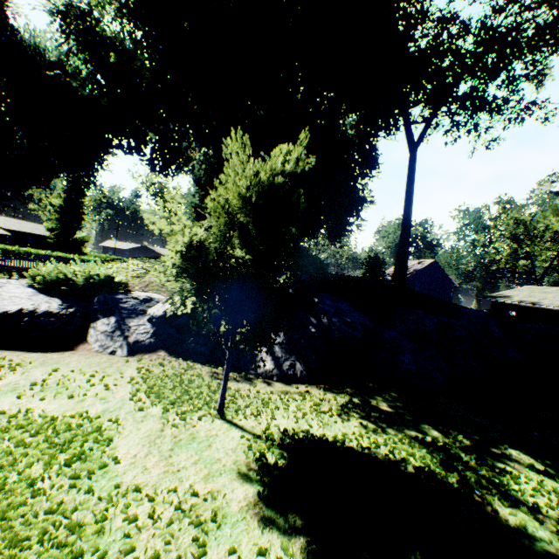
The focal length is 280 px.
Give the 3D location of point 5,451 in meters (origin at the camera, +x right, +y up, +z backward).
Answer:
(-3.47, -2.18, -3.55)

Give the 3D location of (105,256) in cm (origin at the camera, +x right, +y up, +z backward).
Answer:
(-4282, 569, -6869)

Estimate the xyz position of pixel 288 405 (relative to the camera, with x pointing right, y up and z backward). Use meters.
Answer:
(0.20, -2.71, -6.00)

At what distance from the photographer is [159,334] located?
8305 millimetres

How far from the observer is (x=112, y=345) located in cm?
762

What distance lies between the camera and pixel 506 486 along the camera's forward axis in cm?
442

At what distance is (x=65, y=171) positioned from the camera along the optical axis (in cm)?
3294

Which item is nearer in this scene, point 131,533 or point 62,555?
point 62,555

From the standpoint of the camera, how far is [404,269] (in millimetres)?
15398

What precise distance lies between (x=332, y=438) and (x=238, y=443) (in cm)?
168

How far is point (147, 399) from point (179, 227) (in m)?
3.42

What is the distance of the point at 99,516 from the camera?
289cm

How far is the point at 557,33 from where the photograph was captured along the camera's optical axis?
11.9 metres

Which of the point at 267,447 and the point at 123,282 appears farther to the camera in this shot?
the point at 123,282

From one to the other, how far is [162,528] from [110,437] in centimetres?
183

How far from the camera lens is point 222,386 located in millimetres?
5156

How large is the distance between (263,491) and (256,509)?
0.88 feet

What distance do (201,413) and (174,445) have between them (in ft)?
3.34

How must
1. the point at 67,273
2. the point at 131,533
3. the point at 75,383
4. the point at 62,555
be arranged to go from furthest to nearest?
the point at 67,273 > the point at 75,383 > the point at 131,533 > the point at 62,555

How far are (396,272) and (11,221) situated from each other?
69.2 meters

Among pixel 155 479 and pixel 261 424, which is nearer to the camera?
pixel 155 479

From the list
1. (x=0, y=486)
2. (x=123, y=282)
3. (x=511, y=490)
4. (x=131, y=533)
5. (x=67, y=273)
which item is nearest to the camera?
(x=131, y=533)

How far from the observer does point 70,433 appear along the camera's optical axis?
161 inches
